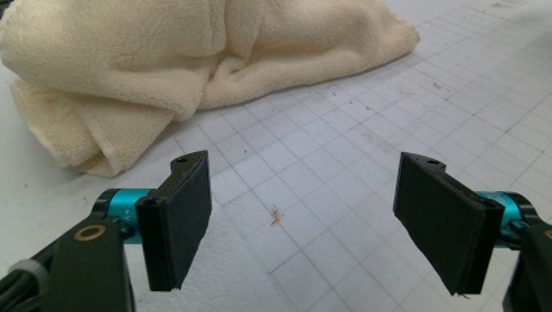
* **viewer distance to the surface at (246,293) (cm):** 14
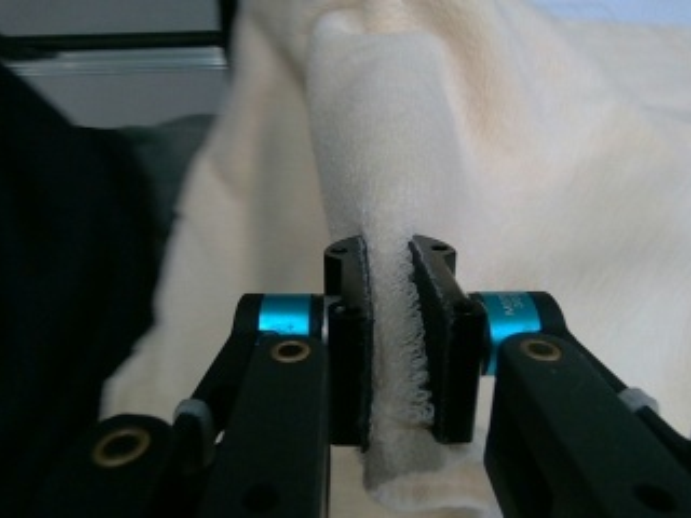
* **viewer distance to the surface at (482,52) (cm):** 21
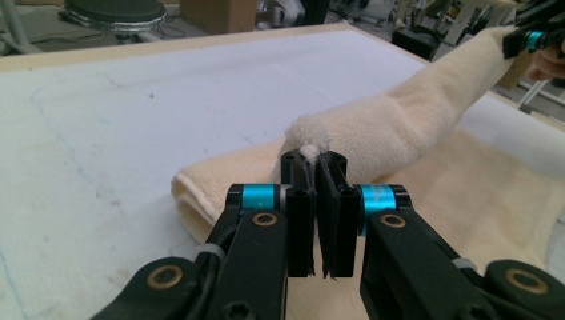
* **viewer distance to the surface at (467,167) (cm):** 33
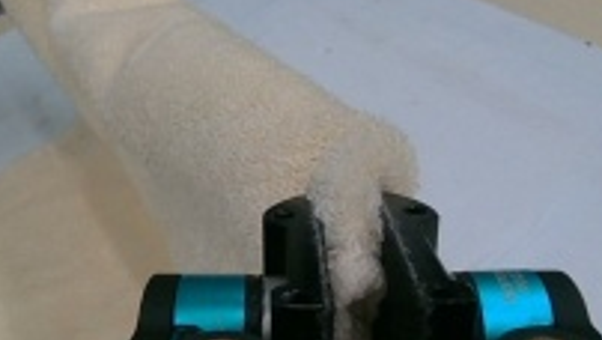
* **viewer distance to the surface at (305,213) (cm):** 11
